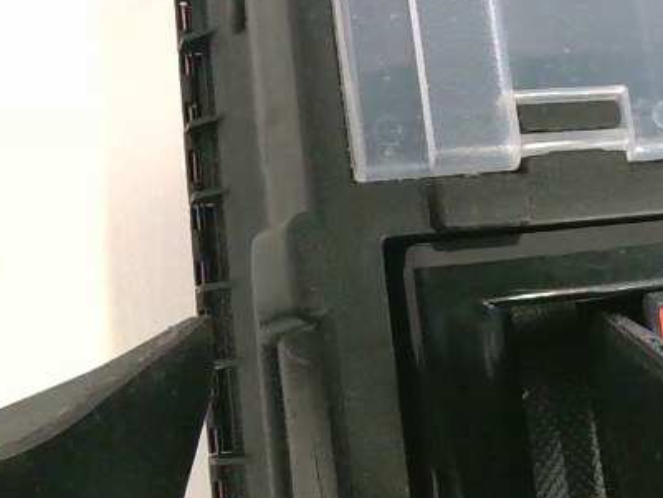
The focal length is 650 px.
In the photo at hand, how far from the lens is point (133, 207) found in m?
0.320

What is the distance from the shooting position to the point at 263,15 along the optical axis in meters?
0.150

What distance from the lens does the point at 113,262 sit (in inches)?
12.40

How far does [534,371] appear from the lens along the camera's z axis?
0.440ft

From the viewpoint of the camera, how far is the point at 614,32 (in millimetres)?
144

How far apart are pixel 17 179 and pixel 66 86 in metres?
0.050

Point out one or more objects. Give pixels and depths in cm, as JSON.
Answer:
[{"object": "red-marked handle", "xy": [473, 435], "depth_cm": 12.9}]

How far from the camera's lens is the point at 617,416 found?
0.123 meters

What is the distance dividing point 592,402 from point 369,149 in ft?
0.239

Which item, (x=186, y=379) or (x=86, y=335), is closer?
(x=186, y=379)

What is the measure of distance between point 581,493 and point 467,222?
0.062m

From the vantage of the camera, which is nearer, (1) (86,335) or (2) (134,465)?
(2) (134,465)

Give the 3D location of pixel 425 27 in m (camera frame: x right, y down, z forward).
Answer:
(0.021, -0.048, 0.140)

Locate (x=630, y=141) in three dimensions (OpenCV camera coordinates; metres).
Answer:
(0.067, -0.024, 0.138)

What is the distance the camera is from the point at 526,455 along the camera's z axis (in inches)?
5.11

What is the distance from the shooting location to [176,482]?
0.130 meters

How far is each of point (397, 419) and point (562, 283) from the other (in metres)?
0.043

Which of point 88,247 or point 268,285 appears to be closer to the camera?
point 268,285
